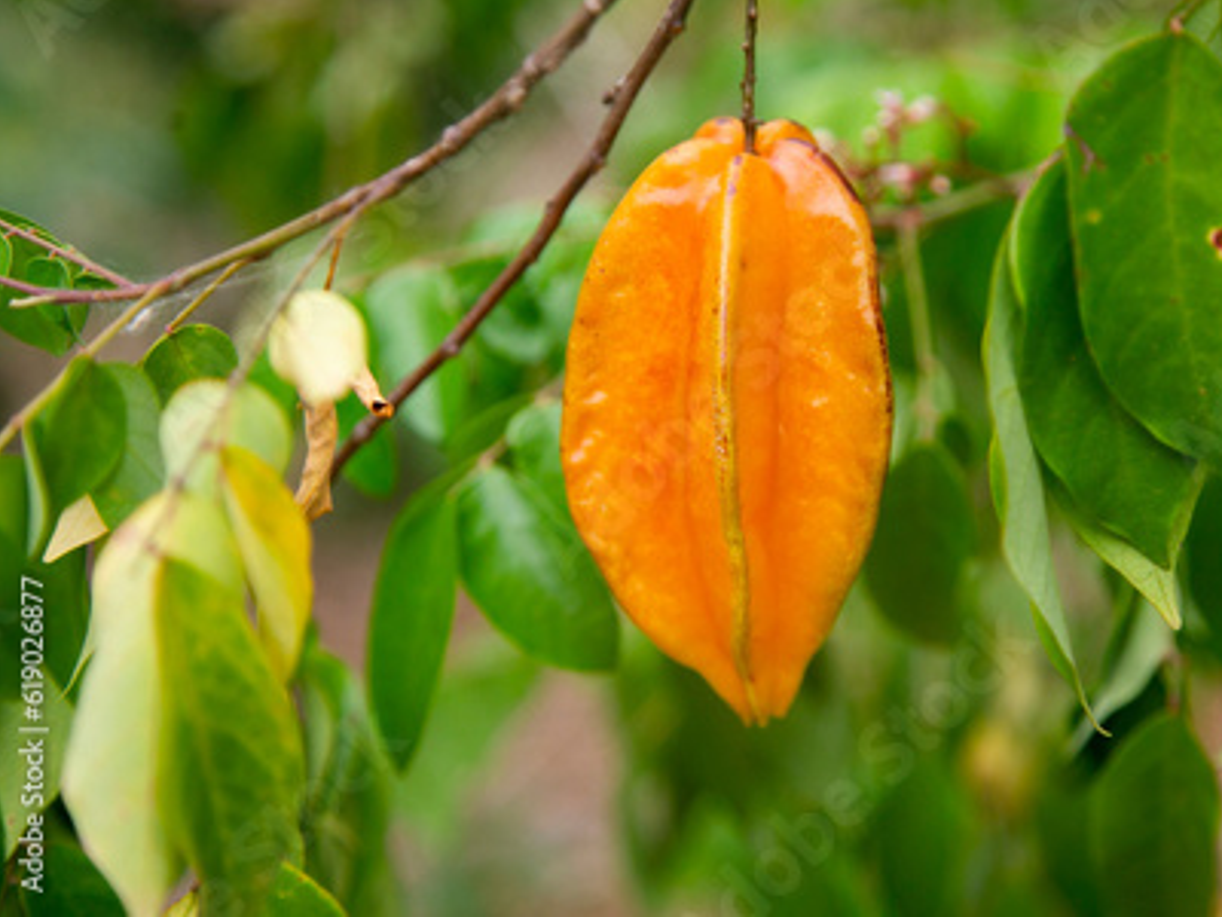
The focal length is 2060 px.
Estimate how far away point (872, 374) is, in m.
0.372
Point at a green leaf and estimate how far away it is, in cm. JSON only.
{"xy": [1021, 475], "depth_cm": 37.1}
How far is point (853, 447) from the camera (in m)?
0.373
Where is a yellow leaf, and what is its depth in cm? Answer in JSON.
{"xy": [270, 554], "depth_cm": 32.9}
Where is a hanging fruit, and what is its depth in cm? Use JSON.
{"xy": [728, 408], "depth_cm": 36.7}
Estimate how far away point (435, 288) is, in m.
0.518
